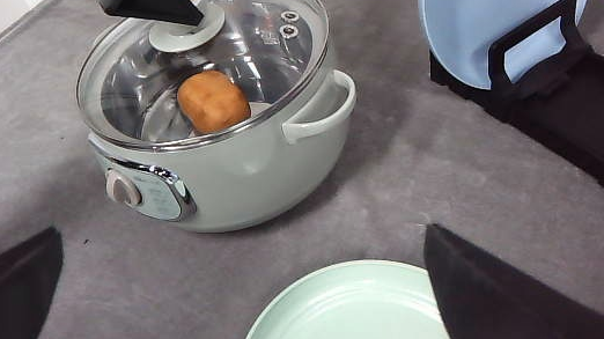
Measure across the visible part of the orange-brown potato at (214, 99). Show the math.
Real size ≈ 6.0 cm
Edge pixels: (185, 114), (238, 88)
Size in the image = √((238 − 185)² + (114 − 88)²) = 59 px
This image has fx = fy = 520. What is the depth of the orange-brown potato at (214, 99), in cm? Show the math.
Distance from the camera = focal length × real size ÷ size in the image = 520 × 6.0 ÷ 59 = 52.9 cm
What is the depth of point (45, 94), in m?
0.749
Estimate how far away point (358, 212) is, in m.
0.477
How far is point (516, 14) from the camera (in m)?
0.519
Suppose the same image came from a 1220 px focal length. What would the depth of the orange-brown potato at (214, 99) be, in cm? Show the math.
Distance from the camera = focal length × real size ÷ size in the image = 1220 × 6.0 ÷ 59 = 124.1 cm
